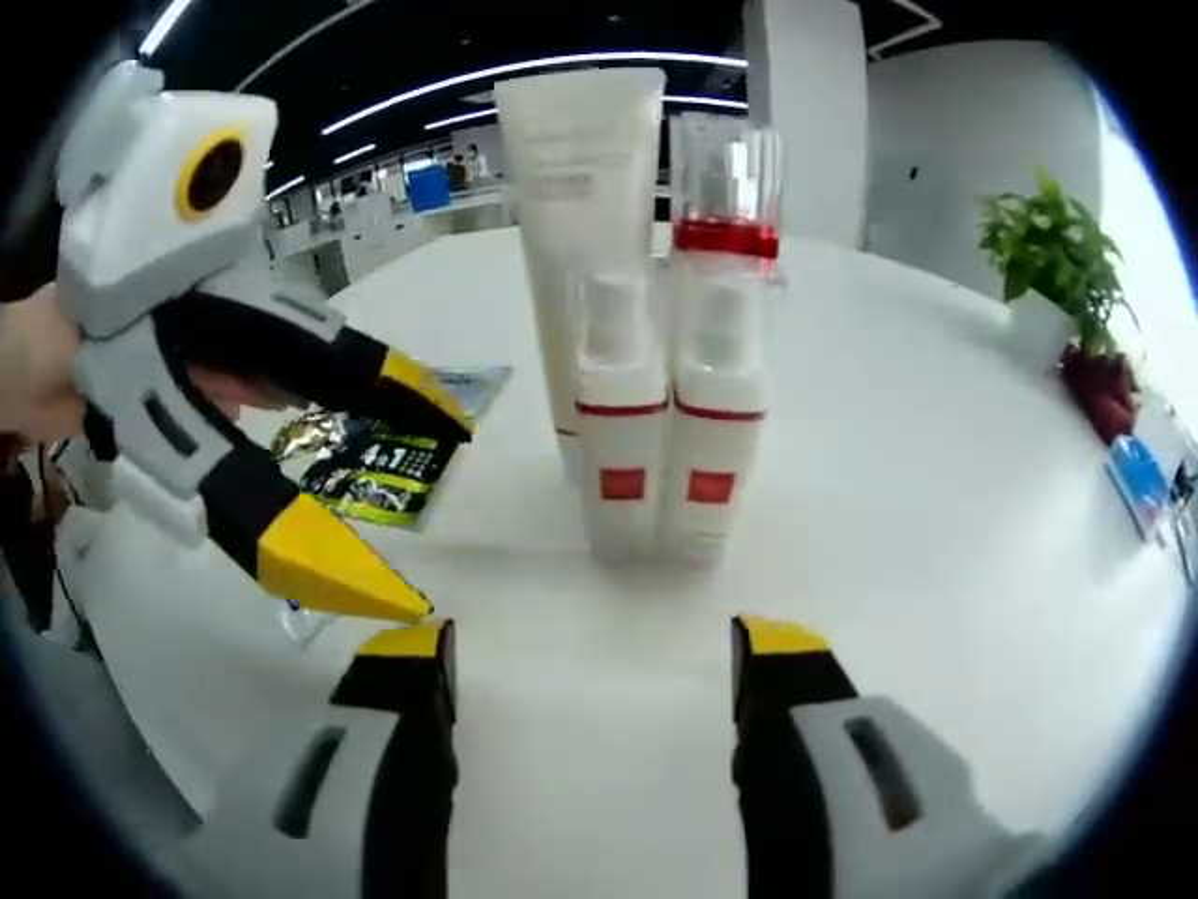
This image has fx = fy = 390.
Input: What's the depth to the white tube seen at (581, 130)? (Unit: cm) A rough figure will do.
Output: about 10 cm
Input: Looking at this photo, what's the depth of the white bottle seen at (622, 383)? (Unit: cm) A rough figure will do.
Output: about 11 cm
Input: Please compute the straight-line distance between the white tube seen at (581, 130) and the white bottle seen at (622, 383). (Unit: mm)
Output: about 91 mm
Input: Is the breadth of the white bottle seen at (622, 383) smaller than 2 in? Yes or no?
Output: yes
